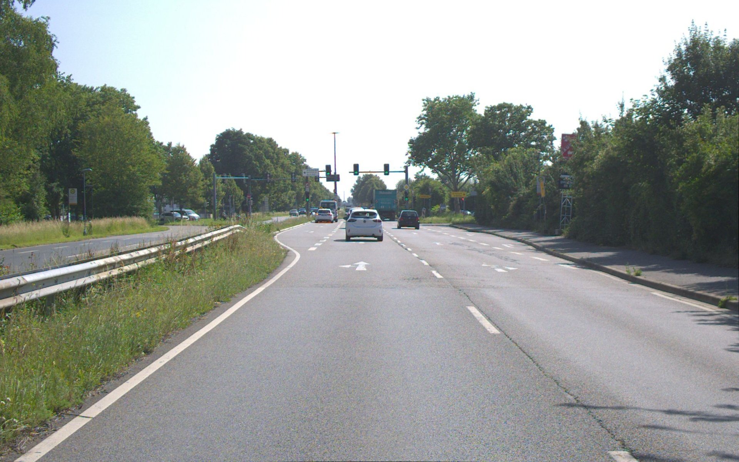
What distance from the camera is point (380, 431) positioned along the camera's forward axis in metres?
9.10

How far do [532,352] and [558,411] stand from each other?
168 inches

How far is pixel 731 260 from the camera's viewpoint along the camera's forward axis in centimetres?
3175

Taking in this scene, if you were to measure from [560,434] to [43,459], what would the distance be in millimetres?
3479

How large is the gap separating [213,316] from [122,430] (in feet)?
30.6

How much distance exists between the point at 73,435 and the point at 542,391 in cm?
414

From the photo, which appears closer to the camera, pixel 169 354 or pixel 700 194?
pixel 169 354

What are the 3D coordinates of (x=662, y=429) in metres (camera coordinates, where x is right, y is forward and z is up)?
(2.07, 9.25, -1.42)

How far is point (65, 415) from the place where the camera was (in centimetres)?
957

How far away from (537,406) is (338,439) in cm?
215

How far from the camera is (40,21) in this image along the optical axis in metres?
68.3

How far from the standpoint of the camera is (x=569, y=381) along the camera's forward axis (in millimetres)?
11846

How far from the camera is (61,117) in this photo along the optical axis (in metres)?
72.6

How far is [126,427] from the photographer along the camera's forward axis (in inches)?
361

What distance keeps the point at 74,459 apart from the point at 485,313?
1169 cm

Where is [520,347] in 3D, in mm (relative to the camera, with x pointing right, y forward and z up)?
(1726, 14776, -1346)

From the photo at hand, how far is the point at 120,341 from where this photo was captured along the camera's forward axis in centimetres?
1206

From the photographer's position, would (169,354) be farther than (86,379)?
Yes

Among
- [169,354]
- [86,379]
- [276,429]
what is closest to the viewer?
[276,429]

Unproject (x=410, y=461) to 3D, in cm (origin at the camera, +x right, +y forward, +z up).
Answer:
(27, 810, -143)

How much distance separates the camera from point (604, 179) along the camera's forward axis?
54979 millimetres

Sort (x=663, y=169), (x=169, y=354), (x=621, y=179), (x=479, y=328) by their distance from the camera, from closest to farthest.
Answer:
(x=169, y=354), (x=479, y=328), (x=663, y=169), (x=621, y=179)

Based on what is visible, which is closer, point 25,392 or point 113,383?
point 25,392
